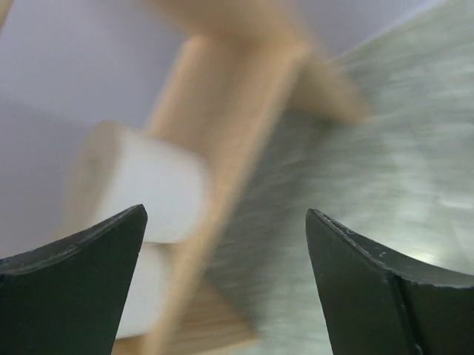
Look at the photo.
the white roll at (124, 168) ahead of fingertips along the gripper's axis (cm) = 8
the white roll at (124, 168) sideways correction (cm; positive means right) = -9
